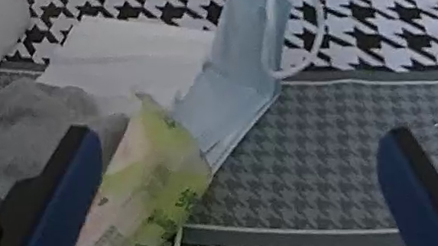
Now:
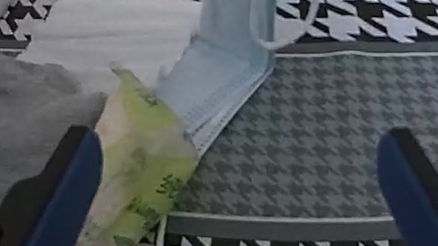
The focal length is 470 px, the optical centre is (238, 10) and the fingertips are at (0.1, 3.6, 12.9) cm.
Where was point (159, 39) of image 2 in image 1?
[174, 66]
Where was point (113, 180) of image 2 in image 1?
[135, 194]
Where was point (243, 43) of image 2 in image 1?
[252, 72]
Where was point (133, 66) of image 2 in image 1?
[152, 91]
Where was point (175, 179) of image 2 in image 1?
[191, 194]
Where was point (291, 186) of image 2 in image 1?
[295, 202]
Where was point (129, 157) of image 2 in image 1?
[150, 174]
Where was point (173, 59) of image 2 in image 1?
[187, 84]
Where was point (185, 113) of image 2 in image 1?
[199, 134]
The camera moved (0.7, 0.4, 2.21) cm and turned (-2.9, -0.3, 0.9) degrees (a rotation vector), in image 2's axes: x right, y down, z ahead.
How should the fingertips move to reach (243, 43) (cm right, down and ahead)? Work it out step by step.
Match in image 1: (252, 72)
Lens distortion: small
Without the rotation = (252, 72) rotated by (2.9, 0.3, -0.9) degrees = (255, 48)
Disparity in x = 255 - 243 = 12 px
Pixels from centre = 255 - 238 = 17 px
Depth = (focal length · move right - pixels from centre · move ahead) / disparity = (470 · 0.7 - 17 · 2.21) / 12 = (329 - 37.57) / 12 = 291.43 / 12 = 24.3 cm
Right of the camera = (x - centre x) · depth / focal length = (243 - 238) · 24.3 / 470 = 0.3 cm
Down from the camera = (y - centre y) · depth / focal length = (43 - 10) · 24.3 / 470 = 1.7 cm
From the fingertips = (right, down, depth) - fingertips = (0.3, 1.7, 24.3) - (0.1, 3.6, 12.9) = (0.2, -1.9, 11.4) cm
Between the fingers? no
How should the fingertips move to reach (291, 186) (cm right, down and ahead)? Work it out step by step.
Match in image 1: (295, 202)
Lens distortion: too large to triangulate
Depth ≈ 19.7 cm
Right of the camera ≈ 2.3 cm
Down from the camera ≈ 7.8 cm
From the fingertips = (right, down, depth) - fingertips = (2.3, 7.8, 19.7) - (0.1, 3.6, 12.9) = (2.2, 4.2, 6.8) cm
Between the fingers? no
